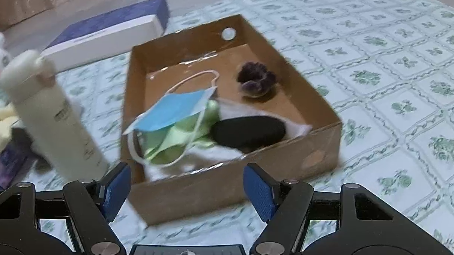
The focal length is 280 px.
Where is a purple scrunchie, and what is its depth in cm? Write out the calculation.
Pixel: (257, 74)
Edge pixels: (250, 61), (263, 96)
Size in pixels = sqrt((263 - 250)**2 + (96 - 61)**2) = 37 px
Real size ~ 5.3 cm
Distance = focal length * real size / size in pixels = 280 * 5.3 / 37 = 40.1 cm
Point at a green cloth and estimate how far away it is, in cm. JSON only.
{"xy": [176, 138], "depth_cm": 27.1}
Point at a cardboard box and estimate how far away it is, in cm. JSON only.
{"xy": [311, 89], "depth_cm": 27.9}
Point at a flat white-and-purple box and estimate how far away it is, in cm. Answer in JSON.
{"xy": [113, 33], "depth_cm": 64.7}
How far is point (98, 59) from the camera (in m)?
0.680
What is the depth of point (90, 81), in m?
0.600
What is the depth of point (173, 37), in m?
0.510
